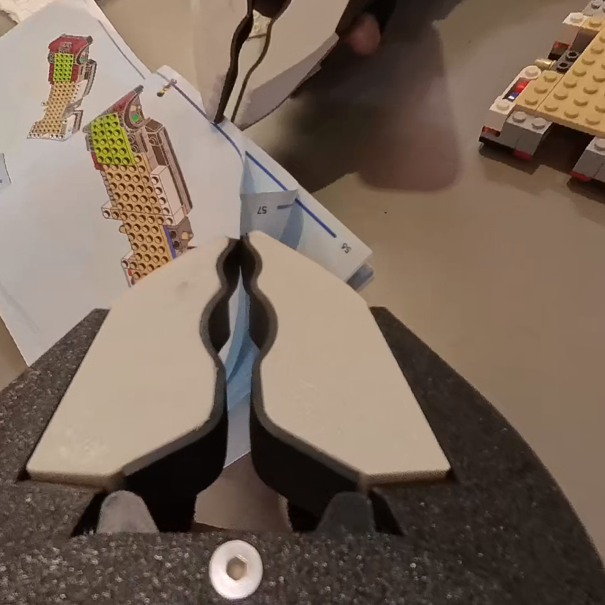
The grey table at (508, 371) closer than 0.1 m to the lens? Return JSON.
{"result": false}

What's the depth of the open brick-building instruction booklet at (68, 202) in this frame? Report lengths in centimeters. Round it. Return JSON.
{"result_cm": 19}

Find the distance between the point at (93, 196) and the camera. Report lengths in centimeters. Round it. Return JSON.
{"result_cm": 19}

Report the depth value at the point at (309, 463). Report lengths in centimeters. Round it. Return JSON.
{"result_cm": 7}

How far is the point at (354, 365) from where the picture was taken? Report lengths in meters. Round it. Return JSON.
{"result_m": 0.08}

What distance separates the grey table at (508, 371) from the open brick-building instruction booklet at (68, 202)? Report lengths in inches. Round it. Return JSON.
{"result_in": 8}

